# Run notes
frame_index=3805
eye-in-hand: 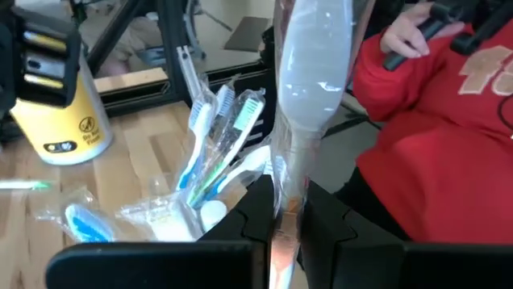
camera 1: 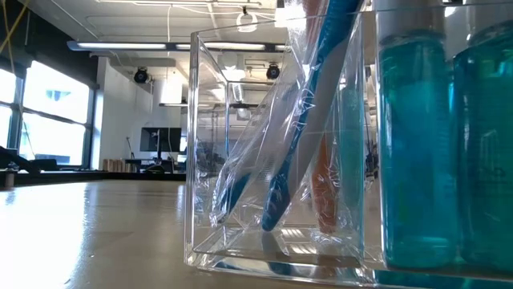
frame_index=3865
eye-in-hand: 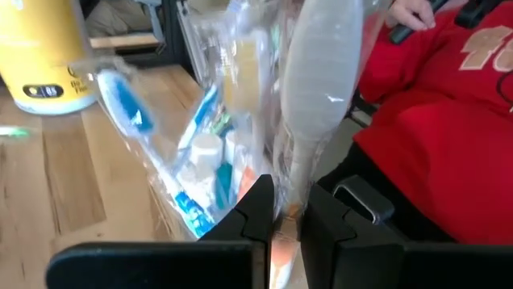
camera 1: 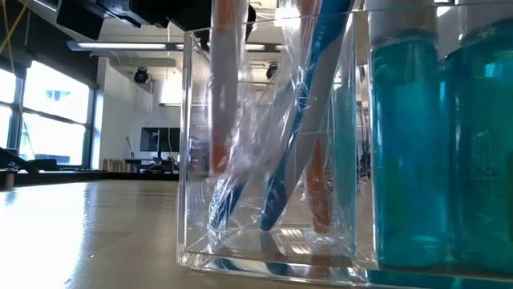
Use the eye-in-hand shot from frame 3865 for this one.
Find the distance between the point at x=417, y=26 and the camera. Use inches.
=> 18.4
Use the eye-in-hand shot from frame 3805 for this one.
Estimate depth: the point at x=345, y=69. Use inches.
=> 2.6
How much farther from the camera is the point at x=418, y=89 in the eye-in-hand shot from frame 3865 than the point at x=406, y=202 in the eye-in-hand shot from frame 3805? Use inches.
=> 4.0
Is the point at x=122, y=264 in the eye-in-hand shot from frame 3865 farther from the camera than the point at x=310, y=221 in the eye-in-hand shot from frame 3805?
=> nope
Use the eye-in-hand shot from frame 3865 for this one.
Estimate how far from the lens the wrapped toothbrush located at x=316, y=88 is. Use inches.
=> 2.7
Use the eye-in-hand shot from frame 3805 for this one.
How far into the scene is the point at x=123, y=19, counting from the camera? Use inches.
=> 16.6
